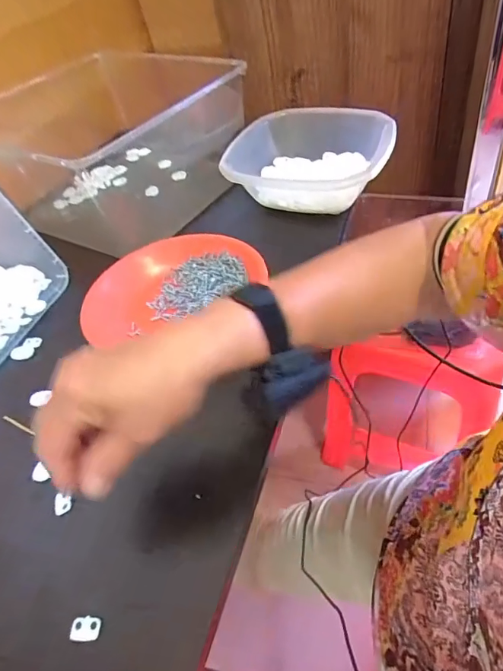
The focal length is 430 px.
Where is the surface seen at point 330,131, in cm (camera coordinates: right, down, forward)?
(12.5, -30.3, 63.1)

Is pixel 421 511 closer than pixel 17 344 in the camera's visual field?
Yes

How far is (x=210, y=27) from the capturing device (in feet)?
2.923

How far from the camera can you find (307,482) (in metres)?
1.105

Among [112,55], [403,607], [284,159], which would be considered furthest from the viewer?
[112,55]

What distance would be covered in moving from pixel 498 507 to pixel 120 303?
0.408m

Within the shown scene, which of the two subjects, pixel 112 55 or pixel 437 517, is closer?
pixel 437 517

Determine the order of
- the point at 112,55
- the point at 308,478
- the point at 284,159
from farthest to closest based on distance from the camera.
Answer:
1. the point at 308,478
2. the point at 112,55
3. the point at 284,159

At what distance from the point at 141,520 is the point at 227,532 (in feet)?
0.293

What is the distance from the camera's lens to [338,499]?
2.025ft

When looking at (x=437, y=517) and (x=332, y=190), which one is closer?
(x=437, y=517)

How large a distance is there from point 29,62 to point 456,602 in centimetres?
101.9

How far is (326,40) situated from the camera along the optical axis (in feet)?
2.339

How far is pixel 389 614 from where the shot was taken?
0.334 meters

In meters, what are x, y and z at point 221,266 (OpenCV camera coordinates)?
(-0.028, -0.079, 0.513)

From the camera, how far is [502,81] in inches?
61.07

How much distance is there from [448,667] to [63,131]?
0.903 m

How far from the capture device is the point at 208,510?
46.3 centimetres

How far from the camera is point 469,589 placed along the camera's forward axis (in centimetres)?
23.5

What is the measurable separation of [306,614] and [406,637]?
0.545 metres

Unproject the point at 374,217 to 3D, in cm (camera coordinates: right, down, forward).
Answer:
(26.2, -24.3, 86.0)

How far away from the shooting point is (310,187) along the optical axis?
19.97 inches

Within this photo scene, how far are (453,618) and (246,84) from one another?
86.6 cm
